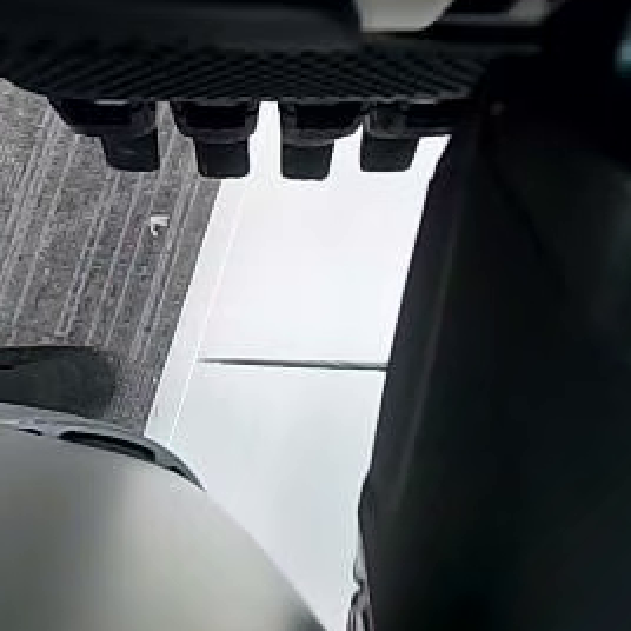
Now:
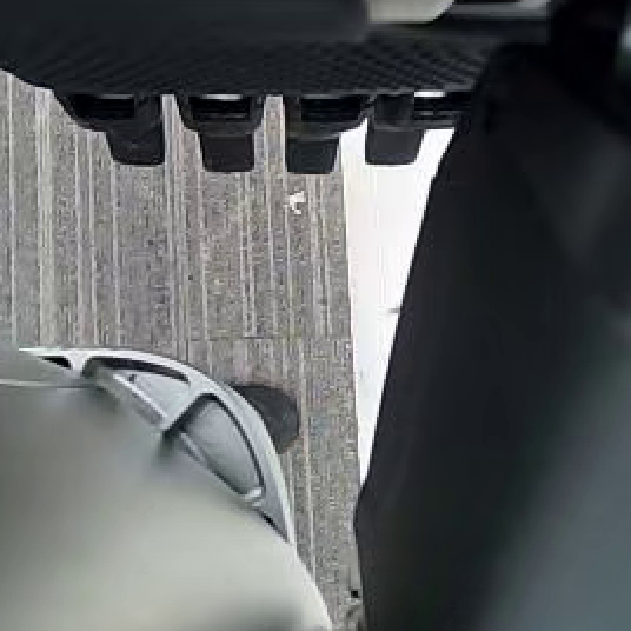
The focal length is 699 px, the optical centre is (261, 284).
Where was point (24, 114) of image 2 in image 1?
out of view
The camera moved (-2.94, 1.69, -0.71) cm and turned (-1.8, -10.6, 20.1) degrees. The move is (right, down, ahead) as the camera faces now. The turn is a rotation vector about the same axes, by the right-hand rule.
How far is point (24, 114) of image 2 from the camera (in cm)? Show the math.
Same point in image 1: out of view, so can't triangulate
Estimated depth ≈ 63.1 cm
